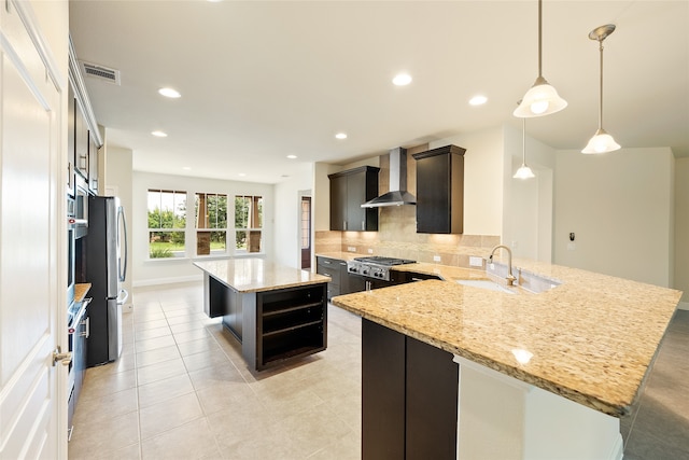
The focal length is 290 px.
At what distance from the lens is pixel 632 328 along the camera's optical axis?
963 millimetres

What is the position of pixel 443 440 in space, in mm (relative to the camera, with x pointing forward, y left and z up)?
(1104, -379, -807)

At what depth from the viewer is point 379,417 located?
1.36 m

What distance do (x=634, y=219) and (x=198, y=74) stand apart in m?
6.04

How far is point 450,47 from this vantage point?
1.88 metres

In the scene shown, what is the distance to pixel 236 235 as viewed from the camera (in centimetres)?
781

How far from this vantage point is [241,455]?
1774 millimetres

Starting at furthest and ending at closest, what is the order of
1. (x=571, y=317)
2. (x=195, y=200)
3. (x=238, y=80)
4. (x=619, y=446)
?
(x=195, y=200)
(x=238, y=80)
(x=619, y=446)
(x=571, y=317)

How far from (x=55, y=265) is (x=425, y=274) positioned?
10.6 ft

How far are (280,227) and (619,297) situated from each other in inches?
294

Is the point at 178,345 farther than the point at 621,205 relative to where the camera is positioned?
No

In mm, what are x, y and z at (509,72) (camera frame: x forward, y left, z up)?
(2164, -1246, 1185)

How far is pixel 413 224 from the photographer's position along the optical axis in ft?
14.8

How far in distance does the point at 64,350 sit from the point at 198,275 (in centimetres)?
646

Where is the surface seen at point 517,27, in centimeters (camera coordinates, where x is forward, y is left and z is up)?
(167, -101, 118)

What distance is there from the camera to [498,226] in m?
3.38

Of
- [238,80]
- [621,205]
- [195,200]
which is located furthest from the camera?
[195,200]

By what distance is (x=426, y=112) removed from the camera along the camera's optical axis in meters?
2.99

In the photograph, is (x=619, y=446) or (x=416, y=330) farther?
(x=619, y=446)

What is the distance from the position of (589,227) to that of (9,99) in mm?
6088

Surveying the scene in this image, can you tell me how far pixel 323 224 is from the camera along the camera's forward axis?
18.6 feet

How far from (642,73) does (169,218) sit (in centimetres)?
799

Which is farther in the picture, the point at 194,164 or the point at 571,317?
the point at 194,164
